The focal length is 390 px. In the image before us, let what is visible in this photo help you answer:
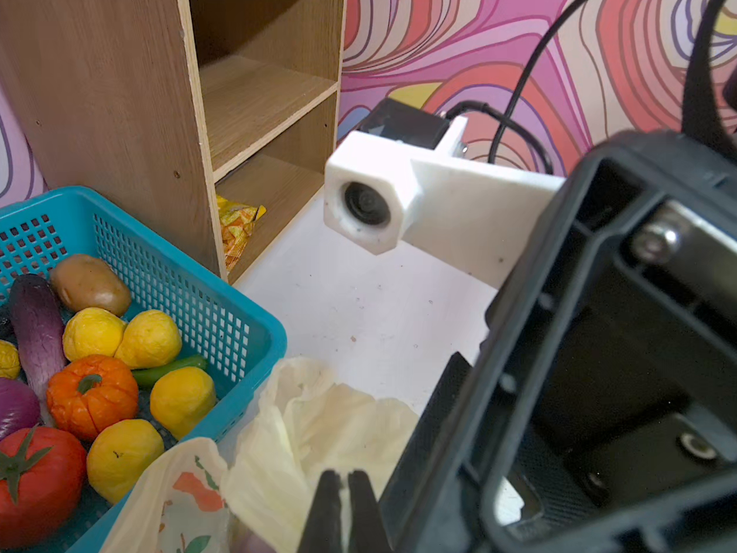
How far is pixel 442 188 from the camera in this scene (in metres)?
0.14

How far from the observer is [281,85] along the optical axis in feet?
1.83

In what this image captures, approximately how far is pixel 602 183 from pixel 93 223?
52.0 centimetres

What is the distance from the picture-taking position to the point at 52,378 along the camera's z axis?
12.94 inches

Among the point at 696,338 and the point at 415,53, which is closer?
the point at 696,338

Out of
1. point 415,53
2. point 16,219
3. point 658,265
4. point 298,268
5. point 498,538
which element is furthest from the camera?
point 415,53

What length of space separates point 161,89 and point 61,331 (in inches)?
10.11

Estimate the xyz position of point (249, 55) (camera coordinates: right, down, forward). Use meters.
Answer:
(-0.191, -0.330, 0.611)

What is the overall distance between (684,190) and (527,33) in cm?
59.1

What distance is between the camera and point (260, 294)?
0.51 meters

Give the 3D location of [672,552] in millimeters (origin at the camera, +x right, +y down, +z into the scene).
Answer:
(42, 36, 58)

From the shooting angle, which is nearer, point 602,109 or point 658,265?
point 658,265

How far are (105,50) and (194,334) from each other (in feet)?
0.85

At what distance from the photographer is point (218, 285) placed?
0.36 meters

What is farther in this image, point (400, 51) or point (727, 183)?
point (400, 51)

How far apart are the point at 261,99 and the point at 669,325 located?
0.53 metres

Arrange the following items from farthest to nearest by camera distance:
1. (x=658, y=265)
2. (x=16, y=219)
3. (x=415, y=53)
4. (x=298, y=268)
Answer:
(x=415, y=53) → (x=298, y=268) → (x=16, y=219) → (x=658, y=265)

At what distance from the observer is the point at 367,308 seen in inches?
20.36

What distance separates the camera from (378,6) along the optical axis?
1.992 feet

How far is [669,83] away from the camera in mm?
538

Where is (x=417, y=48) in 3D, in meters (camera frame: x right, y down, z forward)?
(0.074, -0.336, 0.622)

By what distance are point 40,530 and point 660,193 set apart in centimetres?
39.7

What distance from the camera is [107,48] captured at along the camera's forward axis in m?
0.32
